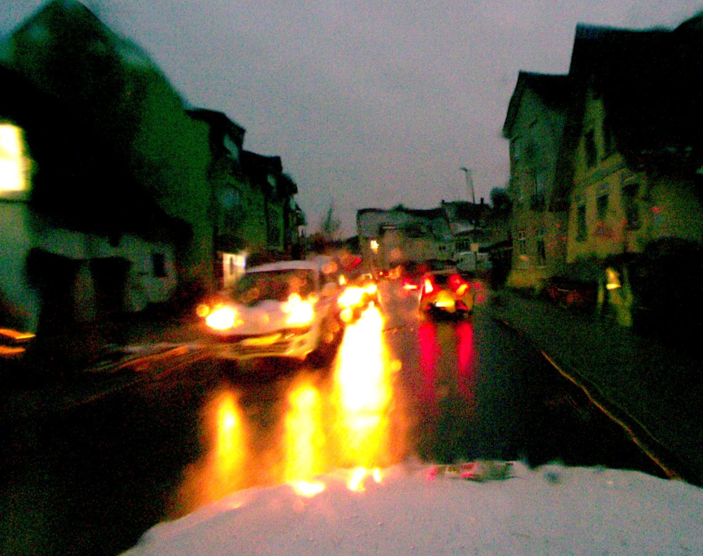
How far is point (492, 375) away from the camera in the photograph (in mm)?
7169

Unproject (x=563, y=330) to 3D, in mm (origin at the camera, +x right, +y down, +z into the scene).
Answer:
(4727, 1185, 11170)

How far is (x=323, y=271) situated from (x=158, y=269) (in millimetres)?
14602

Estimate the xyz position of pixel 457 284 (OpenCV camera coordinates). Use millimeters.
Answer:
(3235, 185, 15703)

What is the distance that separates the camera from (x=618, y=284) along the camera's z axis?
11.2m

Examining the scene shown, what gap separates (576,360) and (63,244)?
14.4 m

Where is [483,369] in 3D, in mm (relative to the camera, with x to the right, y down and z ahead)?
(1947, 1328, 7569)

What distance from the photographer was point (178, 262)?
25109 mm

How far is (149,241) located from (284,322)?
14.7 m

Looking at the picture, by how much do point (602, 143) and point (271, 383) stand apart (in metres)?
13.2

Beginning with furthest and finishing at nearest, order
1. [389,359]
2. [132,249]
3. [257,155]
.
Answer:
[257,155]
[132,249]
[389,359]

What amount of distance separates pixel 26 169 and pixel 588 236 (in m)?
15.7

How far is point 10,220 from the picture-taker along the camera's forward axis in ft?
45.6

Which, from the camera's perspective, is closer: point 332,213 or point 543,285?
point 543,285

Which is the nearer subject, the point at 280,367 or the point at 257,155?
the point at 280,367

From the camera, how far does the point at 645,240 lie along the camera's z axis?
13080 millimetres

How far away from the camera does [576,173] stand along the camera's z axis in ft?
61.3

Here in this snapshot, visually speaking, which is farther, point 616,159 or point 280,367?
point 616,159

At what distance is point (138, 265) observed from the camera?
2119cm

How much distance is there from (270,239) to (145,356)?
26.6m

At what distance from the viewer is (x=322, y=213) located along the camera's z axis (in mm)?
49184

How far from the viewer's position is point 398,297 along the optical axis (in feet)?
52.2

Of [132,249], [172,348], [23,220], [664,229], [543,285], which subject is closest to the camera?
[172,348]
